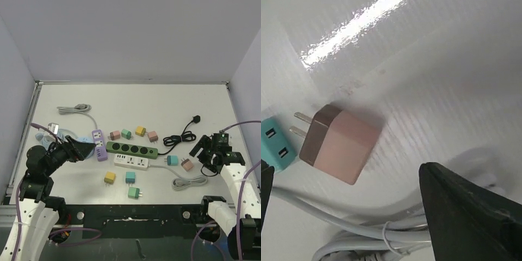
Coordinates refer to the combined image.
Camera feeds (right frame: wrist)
With a tolerance of 0.02 meters, is the gripper pointed at the pink plug at (340, 144)? (Y/N)
N.
How much does the wrist need to advance for the fingertips to be even with the pink plug at (340, 144)?
~0.037 meters.
